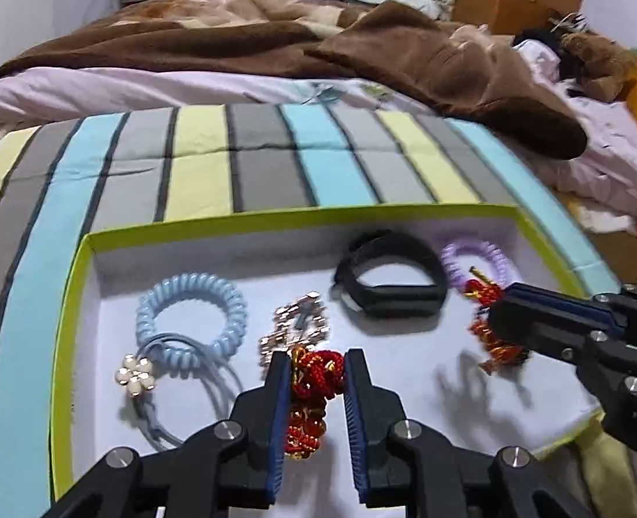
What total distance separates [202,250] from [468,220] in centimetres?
17.0

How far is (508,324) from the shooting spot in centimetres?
12.8

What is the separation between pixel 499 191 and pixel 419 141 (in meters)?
0.09

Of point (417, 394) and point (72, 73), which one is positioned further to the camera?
point (72, 73)

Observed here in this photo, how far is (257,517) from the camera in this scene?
11.1cm

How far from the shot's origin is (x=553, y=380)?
0.17 meters

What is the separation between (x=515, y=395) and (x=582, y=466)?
67 millimetres

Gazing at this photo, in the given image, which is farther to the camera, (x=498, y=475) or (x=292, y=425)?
(x=292, y=425)

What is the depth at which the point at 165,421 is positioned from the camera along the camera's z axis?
0.426ft

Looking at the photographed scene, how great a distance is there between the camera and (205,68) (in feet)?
1.72

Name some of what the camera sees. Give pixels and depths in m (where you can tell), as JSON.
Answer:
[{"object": "gold clasp", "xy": [479, 274]}, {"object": "black watch band", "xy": [393, 283]}, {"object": "pearl flower", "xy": [136, 375], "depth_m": 0.126}, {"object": "blue coil hair tie", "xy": [189, 314]}, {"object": "brown blanket", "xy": [262, 38], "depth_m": 0.596}]

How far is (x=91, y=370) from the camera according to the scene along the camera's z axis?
0.439 feet

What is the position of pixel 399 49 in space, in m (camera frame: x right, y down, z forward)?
(0.158, -0.409, 0.595)

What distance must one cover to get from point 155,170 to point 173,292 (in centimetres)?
12.2

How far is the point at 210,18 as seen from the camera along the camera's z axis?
67.9 cm

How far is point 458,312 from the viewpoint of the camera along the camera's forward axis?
196mm

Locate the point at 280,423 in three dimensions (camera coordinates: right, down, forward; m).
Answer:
(-0.010, 0.042, 0.085)
